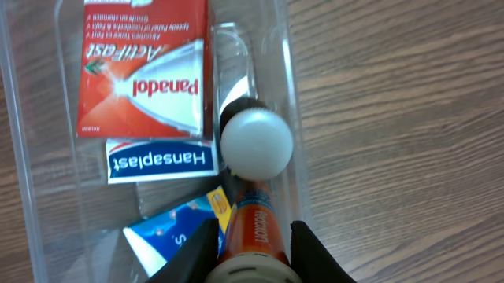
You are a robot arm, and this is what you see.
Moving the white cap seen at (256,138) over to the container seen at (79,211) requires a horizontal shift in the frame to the left.
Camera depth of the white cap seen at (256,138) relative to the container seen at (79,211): closer.
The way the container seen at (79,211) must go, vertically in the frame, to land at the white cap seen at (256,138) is up.
